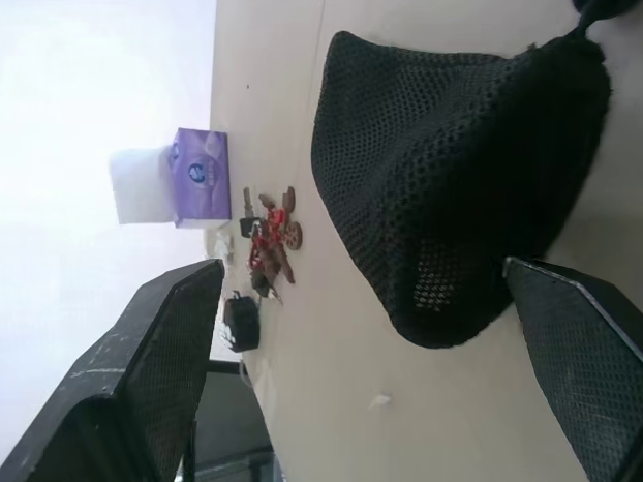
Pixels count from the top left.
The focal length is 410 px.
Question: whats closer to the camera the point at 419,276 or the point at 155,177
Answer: The point at 419,276

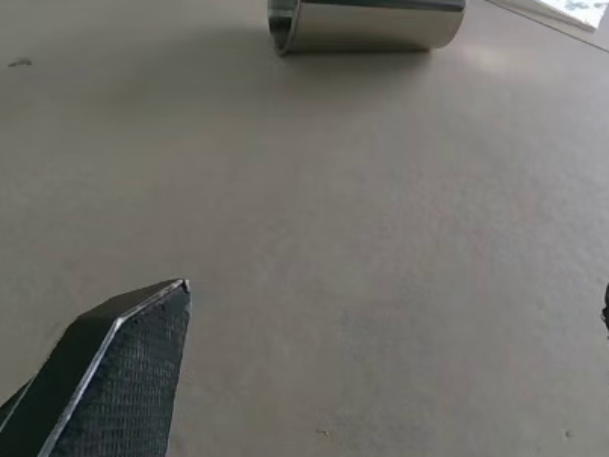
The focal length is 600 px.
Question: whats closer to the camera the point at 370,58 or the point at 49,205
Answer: The point at 49,205

